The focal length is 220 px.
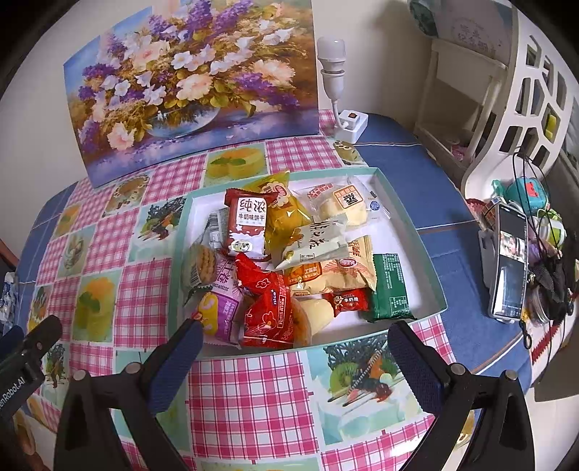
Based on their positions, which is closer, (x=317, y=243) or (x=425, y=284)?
(x=317, y=243)

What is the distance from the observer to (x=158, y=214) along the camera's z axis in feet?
1.051

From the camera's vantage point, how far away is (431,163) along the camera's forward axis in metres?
0.374

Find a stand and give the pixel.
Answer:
(488, 262)

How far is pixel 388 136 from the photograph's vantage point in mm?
425

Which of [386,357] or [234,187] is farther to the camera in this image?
[234,187]

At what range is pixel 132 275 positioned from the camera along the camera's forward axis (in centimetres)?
25.9

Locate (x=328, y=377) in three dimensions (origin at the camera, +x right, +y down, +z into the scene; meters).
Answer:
(0.035, 0.120, 0.193)

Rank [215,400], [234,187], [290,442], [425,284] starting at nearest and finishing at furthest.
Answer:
[290,442] → [215,400] → [425,284] → [234,187]

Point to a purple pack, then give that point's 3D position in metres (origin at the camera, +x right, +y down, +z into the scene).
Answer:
[216, 315], at (-0.070, 0.055, 0.190)

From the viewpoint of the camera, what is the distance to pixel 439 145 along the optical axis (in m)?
0.414

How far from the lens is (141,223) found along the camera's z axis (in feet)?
1.022

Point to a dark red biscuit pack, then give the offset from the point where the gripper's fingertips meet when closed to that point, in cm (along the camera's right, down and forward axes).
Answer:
(247,224), offset (-4.9, -6.9, 9.9)

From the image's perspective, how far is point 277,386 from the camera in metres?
0.189

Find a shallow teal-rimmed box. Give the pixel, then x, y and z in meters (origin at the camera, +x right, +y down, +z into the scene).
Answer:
(408, 220), at (0.149, -0.044, 0.258)

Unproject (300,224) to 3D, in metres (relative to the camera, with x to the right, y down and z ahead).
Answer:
(0.008, -0.036, 0.252)

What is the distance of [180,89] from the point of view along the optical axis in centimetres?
30.6

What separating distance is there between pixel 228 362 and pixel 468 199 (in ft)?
1.578

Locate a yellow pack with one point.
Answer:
[286, 217]

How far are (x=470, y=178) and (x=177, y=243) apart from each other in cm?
51.8

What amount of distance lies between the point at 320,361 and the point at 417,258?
167 mm

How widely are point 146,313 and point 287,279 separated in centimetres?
19.0

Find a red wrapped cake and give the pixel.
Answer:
(269, 311)
